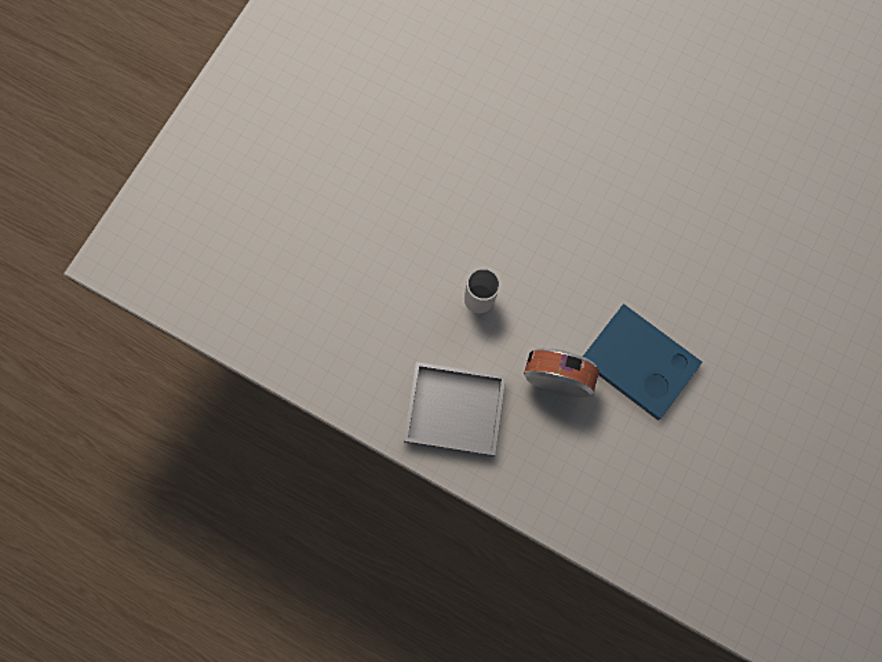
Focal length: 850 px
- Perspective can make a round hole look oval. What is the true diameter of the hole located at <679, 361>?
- 0.02 m
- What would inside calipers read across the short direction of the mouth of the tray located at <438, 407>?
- 0.09 m
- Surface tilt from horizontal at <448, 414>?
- 0°
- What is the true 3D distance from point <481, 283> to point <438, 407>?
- 0.17 m
